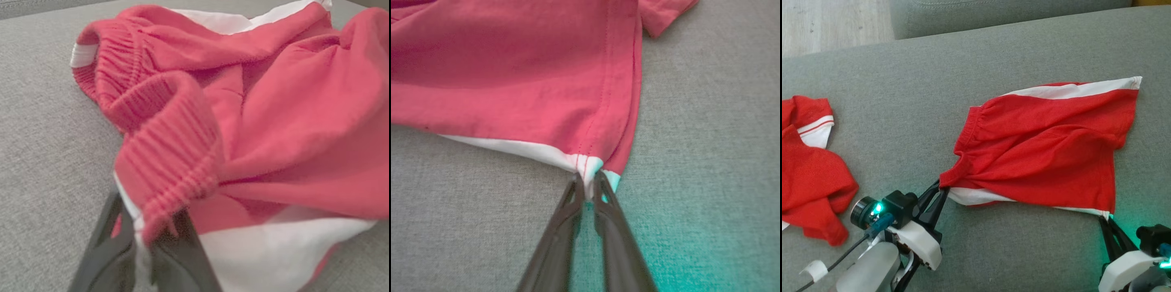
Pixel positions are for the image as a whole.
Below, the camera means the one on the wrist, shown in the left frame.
Relative to the camera, the surface at <316, 130> sits at a depth of 0.173m.
The surface at <345, 277> is at a depth of 0.157m.
The distance from the camera to the surface at <7, 273> is 0.123m.
In the real scene, the surface at <22, 122> and the surface at <360, 93> are separated by 0.174m, point to point.
From the lens, the surface at <22, 122> is about 0.188m away.
